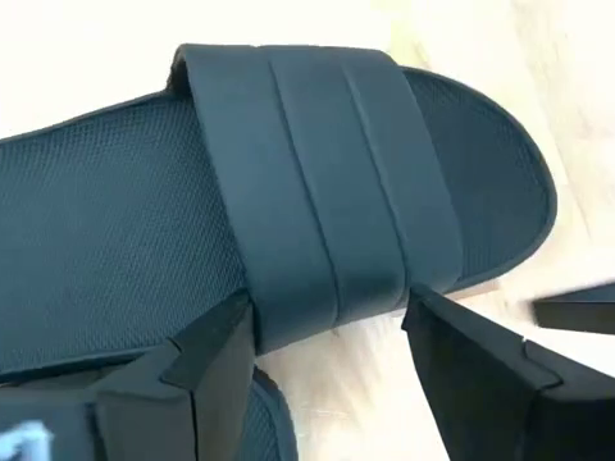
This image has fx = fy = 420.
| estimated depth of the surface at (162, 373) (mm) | 60 |
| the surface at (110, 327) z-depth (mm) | 115 |
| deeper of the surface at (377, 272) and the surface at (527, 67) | surface at (527, 67) |
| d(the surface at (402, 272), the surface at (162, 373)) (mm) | 65 |
